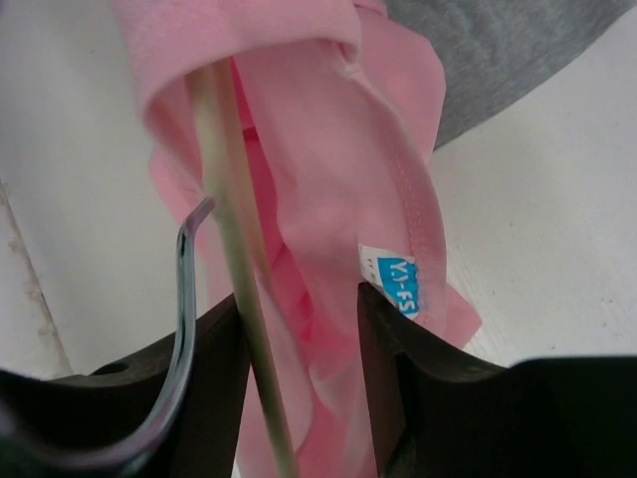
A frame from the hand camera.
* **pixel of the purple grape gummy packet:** purple grape gummy packet not visible
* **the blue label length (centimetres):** 3
